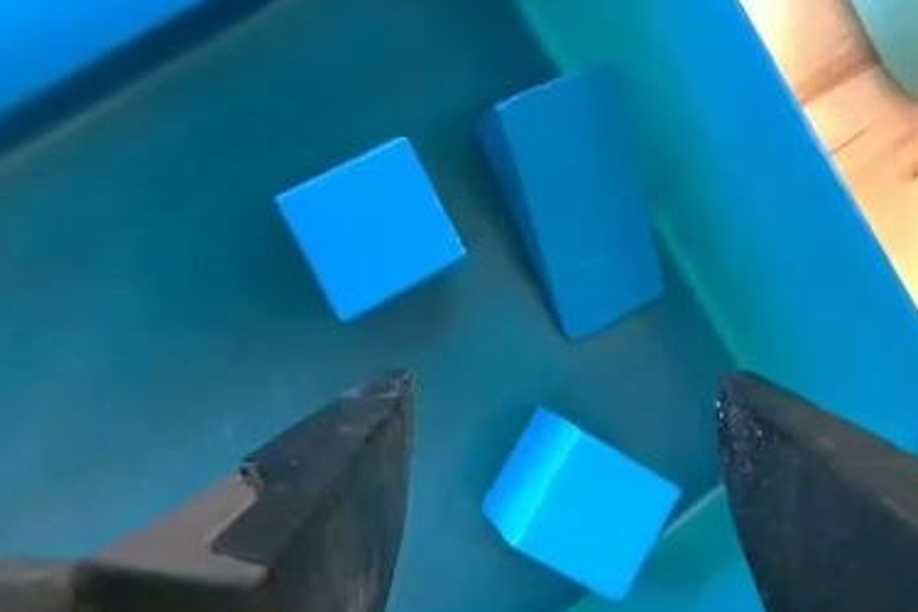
To get the blue bin at column 30, row 326 over to the blue block at column 373, row 231, would it have to go right or left in the image? Answer: Right.
Is the blue block at column 373, row 231 too wide for the robot's fingers, which open to 2 cm? Answer: Yes.
In screen terms, is the blue bin at column 30, row 326 up or down from the blue block at column 373, row 231? Answer: Down.
